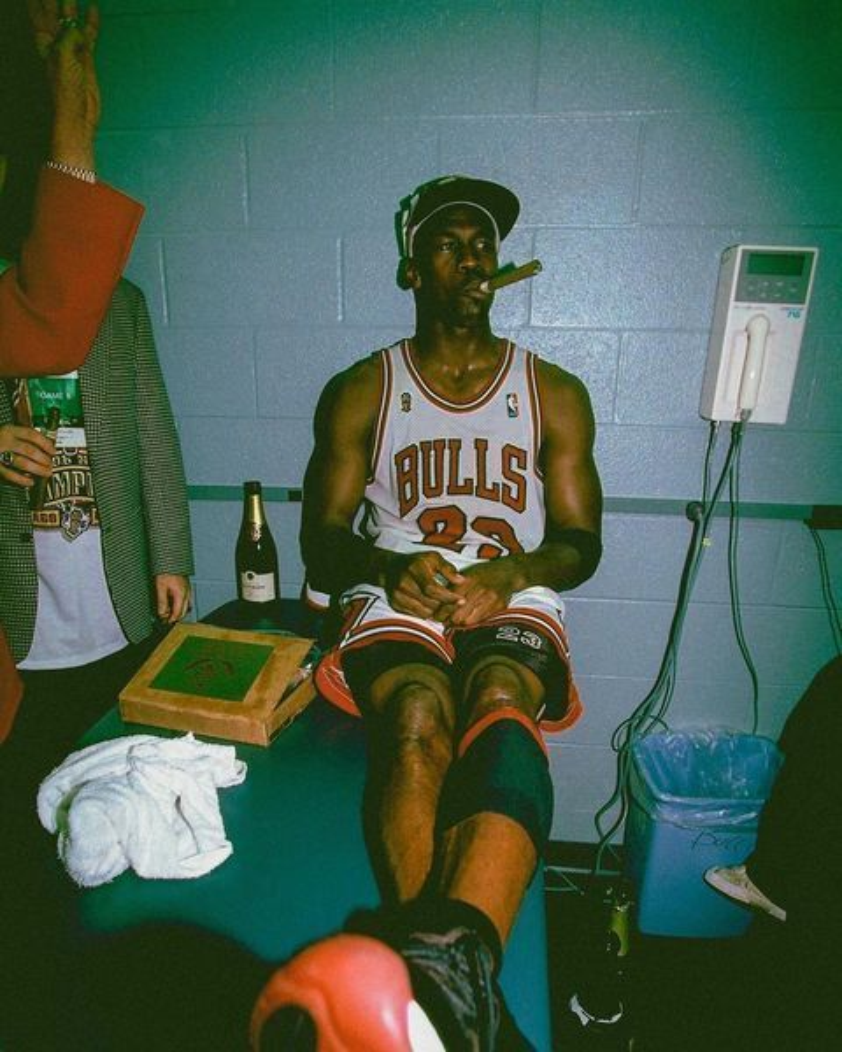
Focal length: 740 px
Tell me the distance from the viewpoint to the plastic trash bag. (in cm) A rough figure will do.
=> 146
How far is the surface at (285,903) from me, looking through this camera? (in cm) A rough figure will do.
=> 82
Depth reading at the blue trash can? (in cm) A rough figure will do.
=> 130
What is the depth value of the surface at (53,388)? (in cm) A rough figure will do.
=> 116
